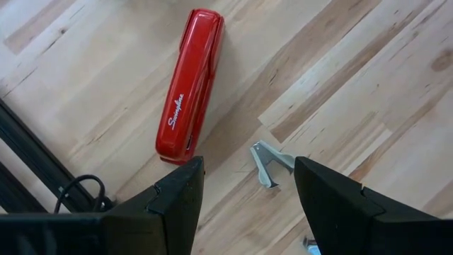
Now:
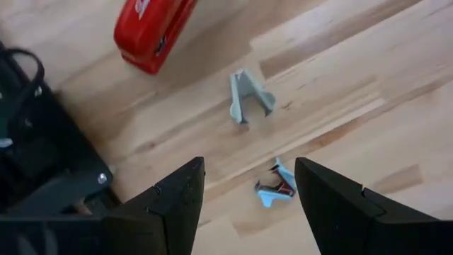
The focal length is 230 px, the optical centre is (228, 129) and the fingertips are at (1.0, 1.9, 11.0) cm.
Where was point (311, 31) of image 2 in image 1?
[305, 94]
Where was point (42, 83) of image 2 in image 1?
[104, 197]
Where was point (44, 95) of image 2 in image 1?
[106, 207]
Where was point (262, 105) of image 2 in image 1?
[284, 166]
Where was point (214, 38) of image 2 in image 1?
[229, 123]
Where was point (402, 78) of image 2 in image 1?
[398, 107]
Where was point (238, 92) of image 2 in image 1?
[260, 160]
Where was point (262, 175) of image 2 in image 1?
[306, 231]
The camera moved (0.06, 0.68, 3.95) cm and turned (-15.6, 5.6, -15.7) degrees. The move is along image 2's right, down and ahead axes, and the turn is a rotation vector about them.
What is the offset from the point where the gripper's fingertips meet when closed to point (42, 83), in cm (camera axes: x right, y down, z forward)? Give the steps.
Match in image 1: (104, 197)
Lens distortion: small
Without the rotation = (104, 197) rotated by (15.6, -5.6, 15.7) degrees = (71, 95)
Parallax in x = 71 - 42 = 29 px
Pixels from centre = 71 - 228 = -157 px
Depth = (focal length × move right - pixels from centre × move ahead) / parallax = (230 × 0.06 - (-157) × 3.95) / 29 = (13.8 - (-620.15)) / 29 = 633.95 / 29 = 21.9 cm
Right of the camera ≈ -17.9 cm
Down from the camera ≈ -4.5 cm
From the fingertips = (right, down, depth) - fingertips = (-17.9, -4.5, 21.9) - (1.0, 1.9, 11.0) = (-18.9, -6.4, 10.9) cm
If I closed now, would that point be between the fingertips? no
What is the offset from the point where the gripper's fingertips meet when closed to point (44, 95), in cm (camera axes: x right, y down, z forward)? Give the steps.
Match in image 1: (106, 207)
Lens distortion: small
Without the rotation = (106, 207) rotated by (15.6, -5.6, 15.7) degrees = (72, 106)
Parallax in x = 72 - 44 = 28 px
Pixels from centre = 72 - 228 = -156 px
Depth = (focal length × move right - pixels from centre × move ahead) / parallax = (230 × 0.06 - (-156) × 3.95) / 28 = (13.8 - (-616.2)) / 28 = 630 / 28 = 22.5 cm
Right of the camera ≈ -18.3 cm
Down from the camera ≈ -3.4 cm
From the fingertips = (right, down, depth) - fingertips = (-18.3, -3.4, 22.5) - (1.0, 1.9, 11.0) = (-19.3, -5.3, 11.5) cm
If I closed now, would that point be between the fingertips? no
